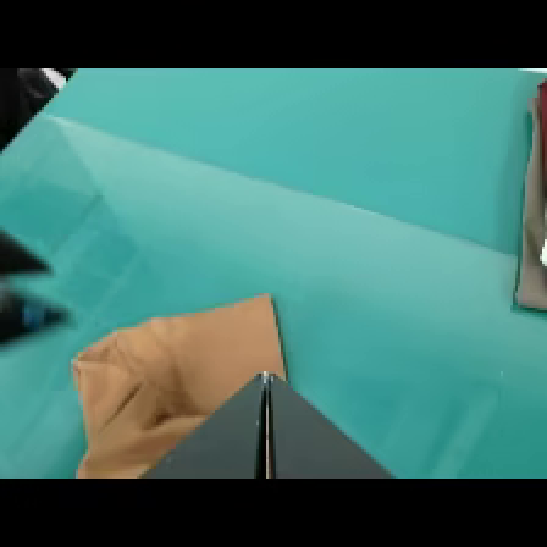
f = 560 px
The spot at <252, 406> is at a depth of 14 cm.
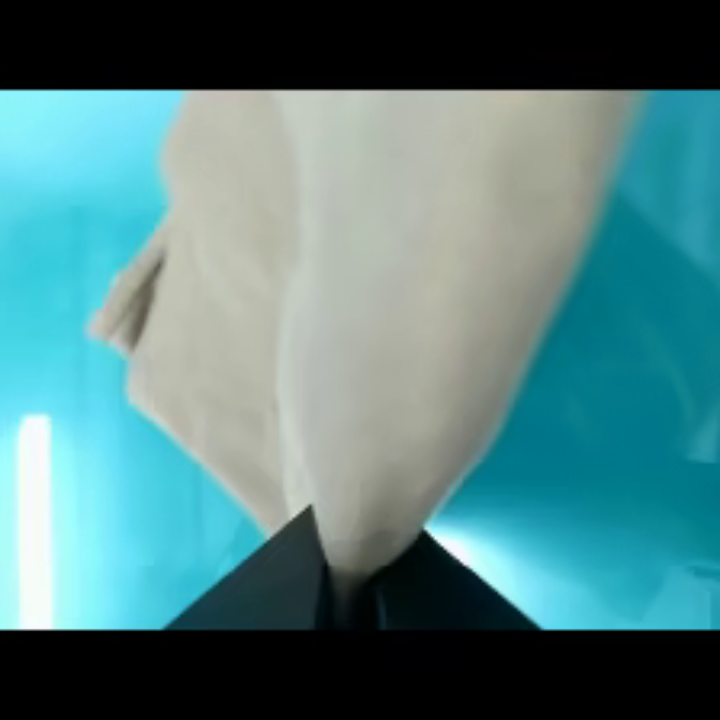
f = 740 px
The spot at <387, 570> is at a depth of 13 cm.
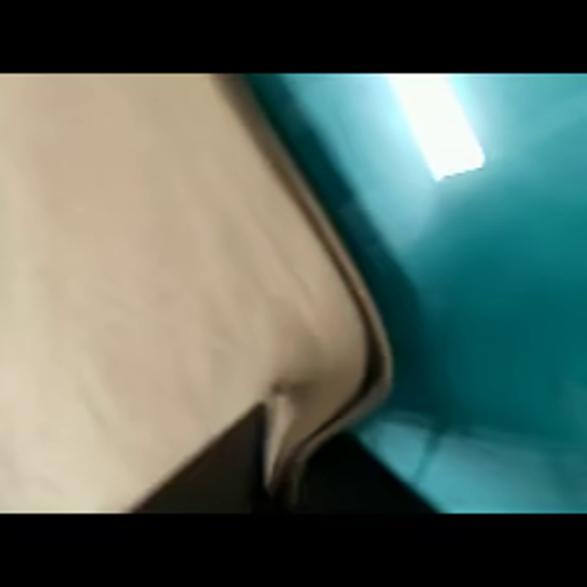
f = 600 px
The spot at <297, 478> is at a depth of 13 cm.
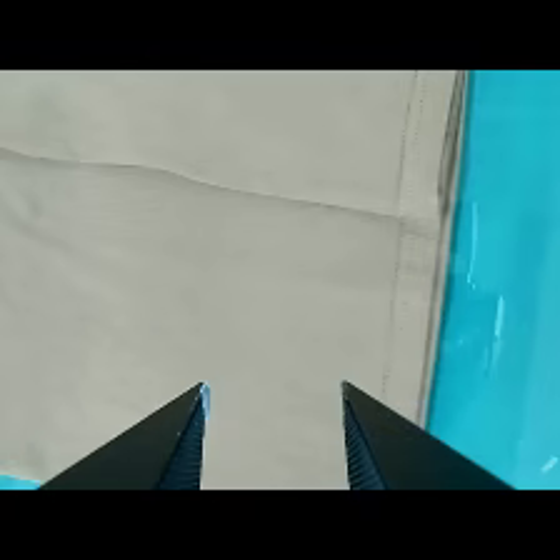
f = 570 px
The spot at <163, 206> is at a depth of 34 cm.
